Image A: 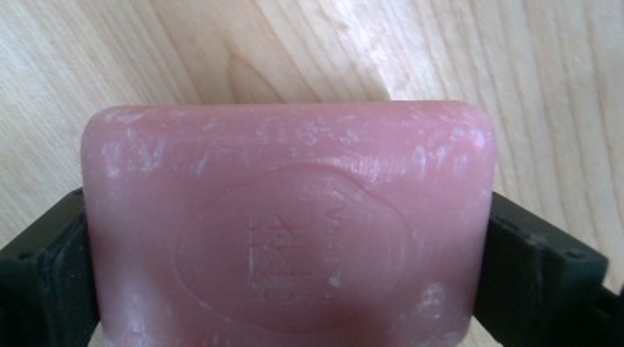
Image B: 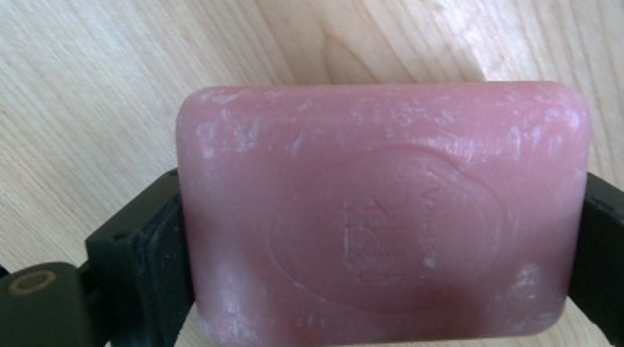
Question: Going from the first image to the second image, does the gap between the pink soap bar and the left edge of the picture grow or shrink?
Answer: grow

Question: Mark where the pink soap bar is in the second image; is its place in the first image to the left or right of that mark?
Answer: left

